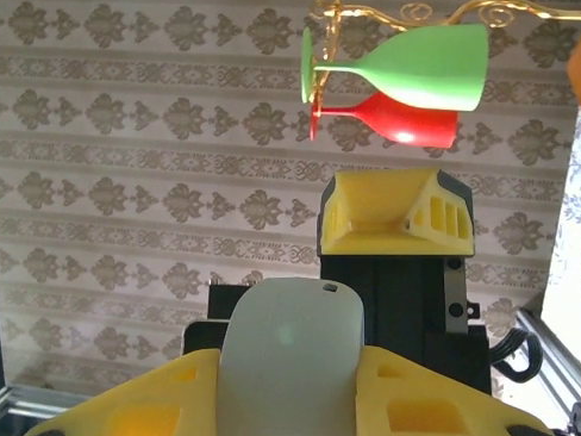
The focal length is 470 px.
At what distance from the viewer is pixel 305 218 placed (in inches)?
30.28

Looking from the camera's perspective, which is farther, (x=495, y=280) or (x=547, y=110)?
(x=495, y=280)

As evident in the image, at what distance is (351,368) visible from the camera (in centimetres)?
8.6

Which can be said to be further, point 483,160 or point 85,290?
point 85,290

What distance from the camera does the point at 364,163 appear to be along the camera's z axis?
73.5 cm

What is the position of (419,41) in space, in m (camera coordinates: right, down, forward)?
(0.121, -0.165, 0.429)

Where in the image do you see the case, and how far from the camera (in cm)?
[288,388], 8.5 cm

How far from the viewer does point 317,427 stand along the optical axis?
8.3 centimetres

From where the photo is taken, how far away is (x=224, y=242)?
0.80m

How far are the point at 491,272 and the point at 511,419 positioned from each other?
0.74 metres

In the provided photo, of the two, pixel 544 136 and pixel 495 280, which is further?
pixel 495 280

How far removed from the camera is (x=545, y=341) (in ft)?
2.15

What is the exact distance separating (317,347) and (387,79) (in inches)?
15.85

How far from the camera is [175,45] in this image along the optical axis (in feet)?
2.40

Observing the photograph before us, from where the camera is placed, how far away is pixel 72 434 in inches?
2.51

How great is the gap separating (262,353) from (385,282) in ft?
0.45

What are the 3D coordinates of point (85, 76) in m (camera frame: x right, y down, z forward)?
(-0.347, -0.238, 0.762)

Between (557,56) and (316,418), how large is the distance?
0.74m
